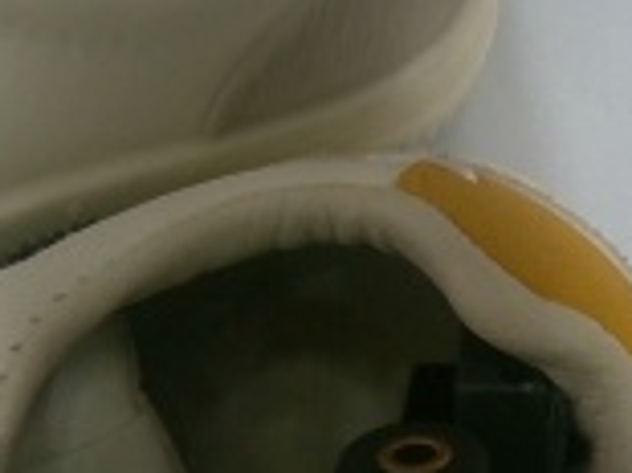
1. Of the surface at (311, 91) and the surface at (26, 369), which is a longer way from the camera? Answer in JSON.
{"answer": "surface at (311, 91)"}
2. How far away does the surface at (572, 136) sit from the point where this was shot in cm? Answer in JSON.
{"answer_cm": 14.4}
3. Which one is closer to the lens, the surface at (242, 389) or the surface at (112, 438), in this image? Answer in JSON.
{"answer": "surface at (112, 438)"}
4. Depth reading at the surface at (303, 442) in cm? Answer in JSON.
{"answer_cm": 12.6}
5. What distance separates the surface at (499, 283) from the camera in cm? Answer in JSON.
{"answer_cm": 7.5}
